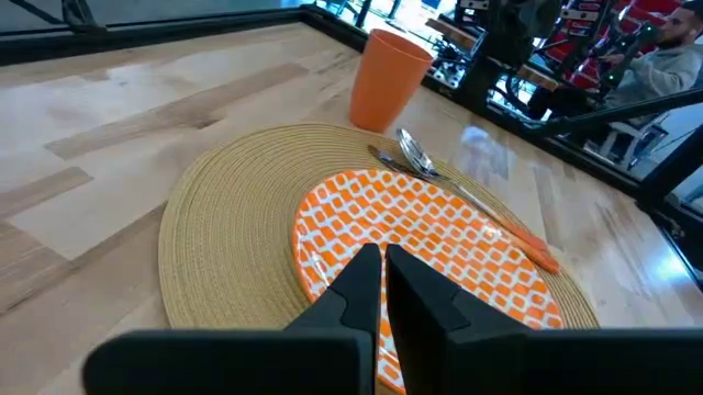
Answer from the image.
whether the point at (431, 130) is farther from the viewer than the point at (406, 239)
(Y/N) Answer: Y
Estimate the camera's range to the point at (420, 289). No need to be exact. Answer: About 75 mm from the camera.
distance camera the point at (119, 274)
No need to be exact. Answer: Its depth is about 195 mm.
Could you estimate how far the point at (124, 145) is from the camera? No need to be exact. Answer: Roughly 268 mm from the viewpoint.
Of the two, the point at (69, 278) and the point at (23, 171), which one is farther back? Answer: My answer is the point at (23, 171).
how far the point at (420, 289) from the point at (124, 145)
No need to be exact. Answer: About 277 mm, straight-line.
